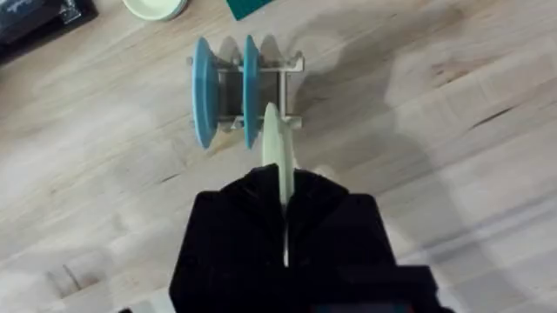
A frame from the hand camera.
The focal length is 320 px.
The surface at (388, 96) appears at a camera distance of 377 millimeters.
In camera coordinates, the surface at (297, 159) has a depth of 402 millimeters.
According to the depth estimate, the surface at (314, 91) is 386 millimeters from the camera.
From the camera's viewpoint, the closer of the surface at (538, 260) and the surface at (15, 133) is the surface at (538, 260).
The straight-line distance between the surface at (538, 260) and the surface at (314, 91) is 342 millimeters.
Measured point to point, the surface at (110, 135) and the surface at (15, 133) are 144 millimeters apart.
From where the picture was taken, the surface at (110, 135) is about 428 millimeters away.
